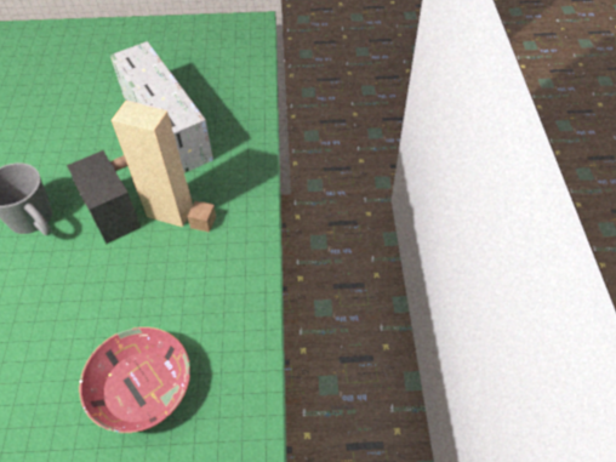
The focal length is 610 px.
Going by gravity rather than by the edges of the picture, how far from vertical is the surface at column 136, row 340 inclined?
35 degrees.
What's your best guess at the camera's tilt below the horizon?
55 degrees.
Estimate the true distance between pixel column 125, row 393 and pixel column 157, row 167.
26.9 cm.
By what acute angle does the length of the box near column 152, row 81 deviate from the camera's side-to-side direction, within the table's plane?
58 degrees.
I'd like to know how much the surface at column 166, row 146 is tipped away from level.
90 degrees.
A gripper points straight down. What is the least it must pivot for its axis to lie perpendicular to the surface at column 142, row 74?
0 degrees.
